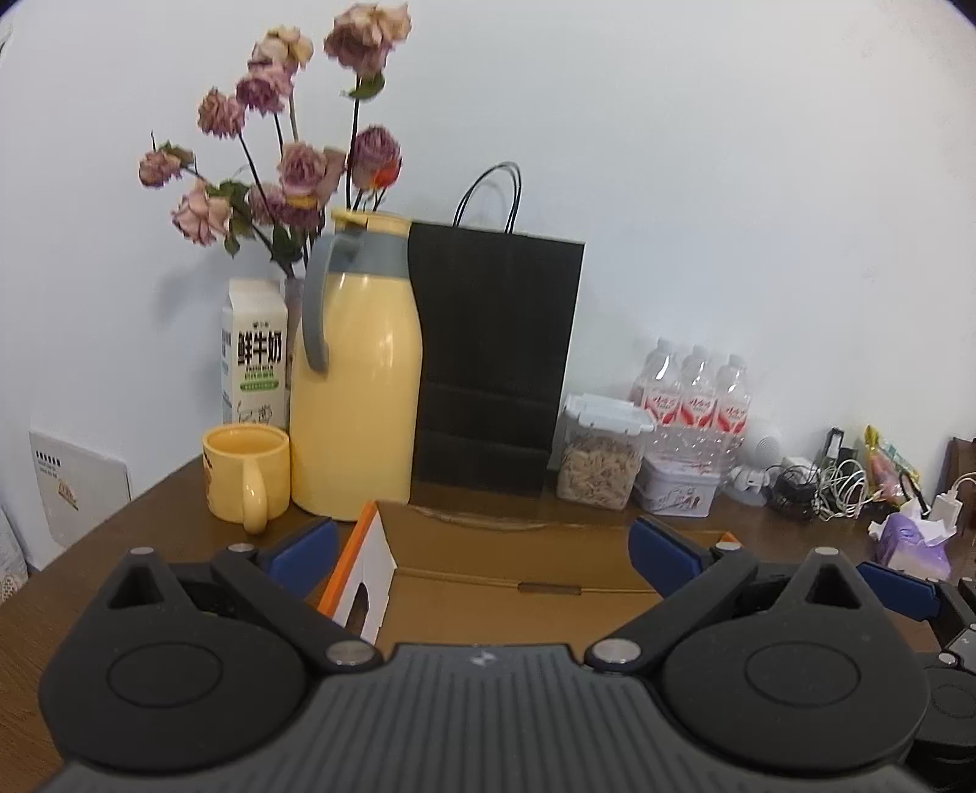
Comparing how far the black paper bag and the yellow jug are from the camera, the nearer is the yellow jug.
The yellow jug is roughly 5.1 inches across.
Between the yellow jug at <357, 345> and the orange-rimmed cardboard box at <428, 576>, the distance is 8.7 inches.
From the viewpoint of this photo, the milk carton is 19.1 inches away.
